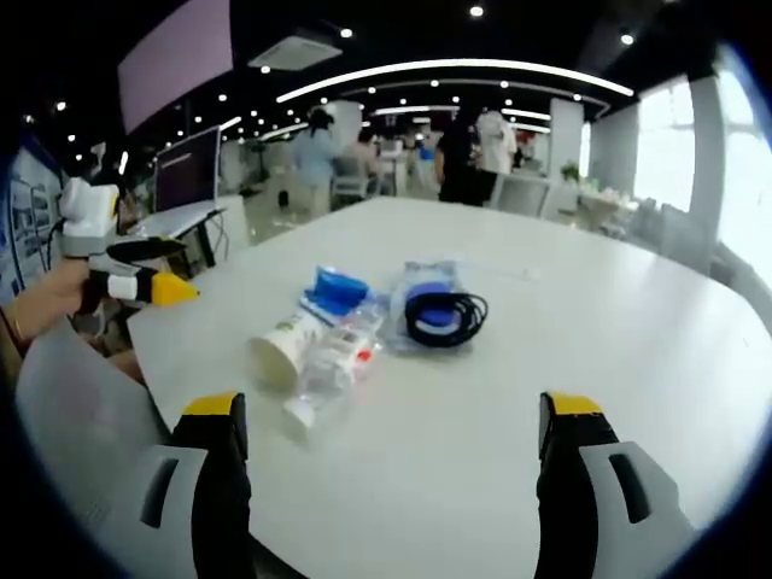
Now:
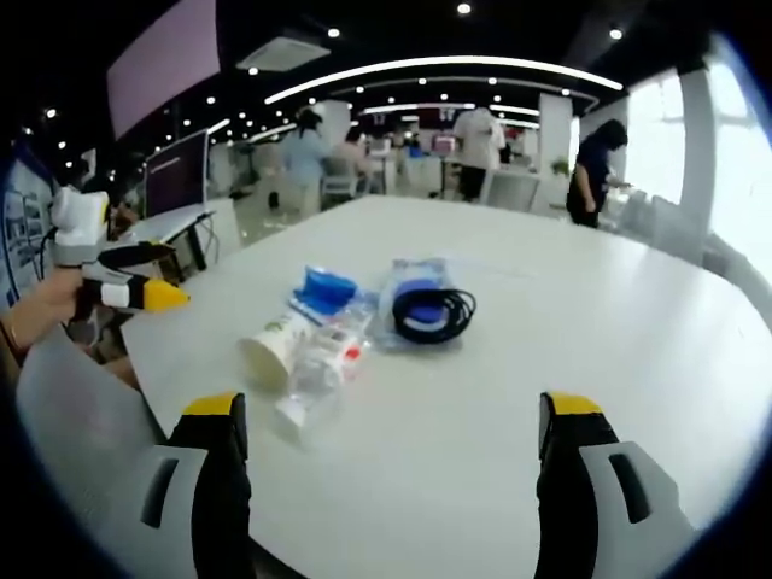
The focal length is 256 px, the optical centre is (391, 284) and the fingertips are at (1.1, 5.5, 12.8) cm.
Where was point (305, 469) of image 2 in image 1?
[310, 470]
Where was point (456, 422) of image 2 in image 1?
[465, 425]
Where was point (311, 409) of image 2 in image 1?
[320, 409]
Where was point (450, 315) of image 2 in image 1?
[462, 319]
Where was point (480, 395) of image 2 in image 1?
[489, 398]
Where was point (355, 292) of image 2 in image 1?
[366, 293]
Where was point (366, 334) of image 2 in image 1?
[377, 336]
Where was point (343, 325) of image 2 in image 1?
[354, 326]
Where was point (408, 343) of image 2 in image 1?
[419, 346]
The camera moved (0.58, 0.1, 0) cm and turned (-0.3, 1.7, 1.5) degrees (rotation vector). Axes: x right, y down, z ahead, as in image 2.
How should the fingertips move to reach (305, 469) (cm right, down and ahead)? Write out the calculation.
In image 1: (310, 470)
Lens distortion: too large to triangulate
Depth ≈ 17.6 cm
Right of the camera ≈ -7.7 cm
Down from the camera ≈ 16.7 cm
From the fingertips = (right, down, depth) - fingertips = (-7.7, 16.7, 17.6) - (1.1, 5.5, 12.8) = (-8.8, 11.2, 4.8) cm
Between the fingers? no
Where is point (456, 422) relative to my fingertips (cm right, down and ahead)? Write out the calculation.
In image 1: (465, 425)
Lens distortion: too large to triangulate
Depth ≈ 22.1 cm
Right of the camera ≈ 6.5 cm
Down from the camera ≈ 13.7 cm
From the fingertips = (right, down, depth) - fingertips = (6.5, 13.7, 22.1) - (1.1, 5.5, 12.8) = (5.4, 8.2, 9.3) cm
Between the fingers? no
